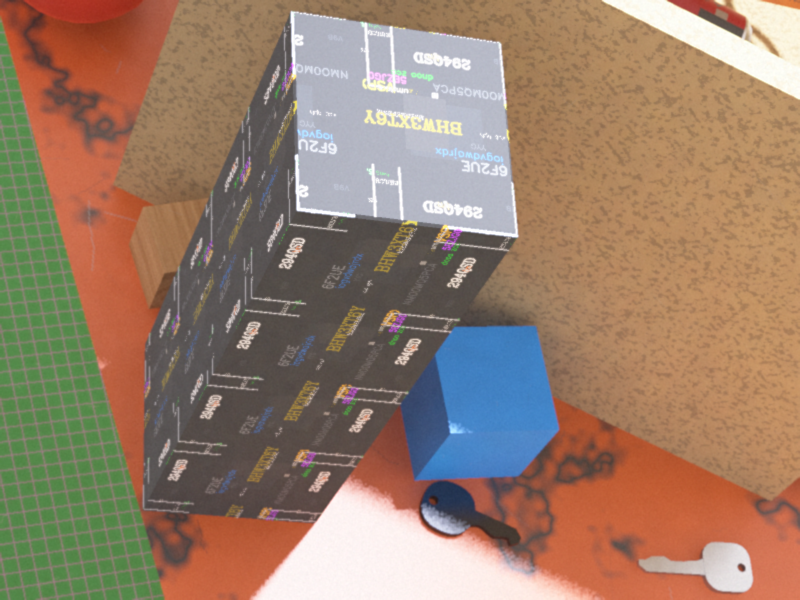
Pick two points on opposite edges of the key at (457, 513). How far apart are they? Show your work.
Actual size ≈ 4.2 cm
Edges: (422, 496), (517, 543)
Size in the image = sqrt((517 - 422)^2 + (543 - 496)^2) = 106 px
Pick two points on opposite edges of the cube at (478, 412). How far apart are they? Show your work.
Actual size ≈ 6.2 cm
Edges: (475, 327), (482, 477)
Size in the image = sqrt((482 - 475)^2 + (477 - 327)^2) = 150 px
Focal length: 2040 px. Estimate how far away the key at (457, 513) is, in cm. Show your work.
Depth = focal length * actual size / size in the image = 2040 * 4.2 / 106 = 80.8 cm
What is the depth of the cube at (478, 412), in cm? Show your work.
Depth = focal length * actual size / size in the image = 2040 * 6.2 / 150 = 84.3 cm
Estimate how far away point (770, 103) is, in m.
0.661
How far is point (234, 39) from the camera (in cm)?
72.4
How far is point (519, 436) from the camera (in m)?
0.777
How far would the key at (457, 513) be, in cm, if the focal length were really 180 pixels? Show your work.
Depth = focal length * actual size / size in the image = 180 * 4.2 / 106 = 7.1 cm
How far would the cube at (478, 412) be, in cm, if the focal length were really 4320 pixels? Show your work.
Depth = focal length * actual size / size in the image = 4320 * 6.2 / 150 = 178.6 cm
